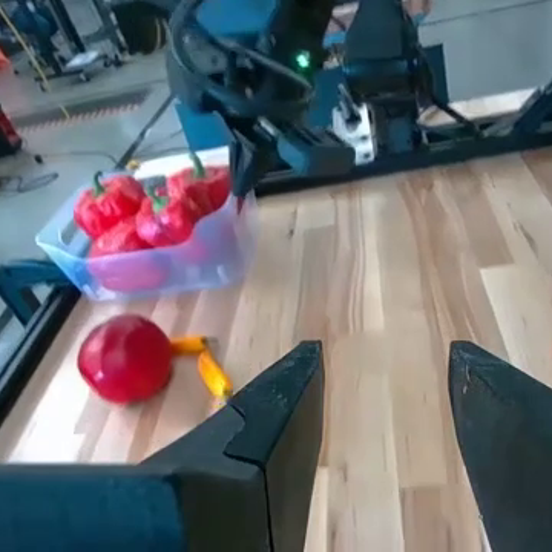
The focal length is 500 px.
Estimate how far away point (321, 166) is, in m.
0.361
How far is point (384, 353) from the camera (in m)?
0.385
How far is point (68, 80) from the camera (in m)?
5.104
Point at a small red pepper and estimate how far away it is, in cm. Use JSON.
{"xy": [109, 201], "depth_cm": 51.3}
